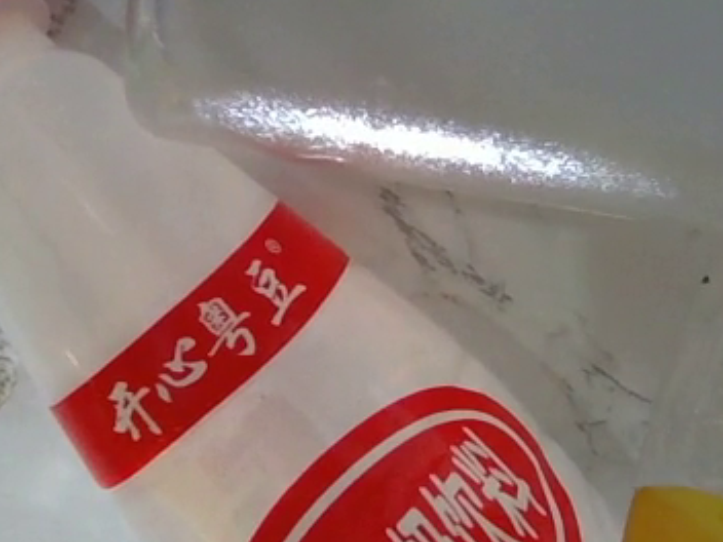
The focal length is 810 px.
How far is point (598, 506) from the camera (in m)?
0.146
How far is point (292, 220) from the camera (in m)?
0.109
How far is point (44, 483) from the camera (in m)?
0.145
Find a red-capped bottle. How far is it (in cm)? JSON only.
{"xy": [249, 393], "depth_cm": 9.4}
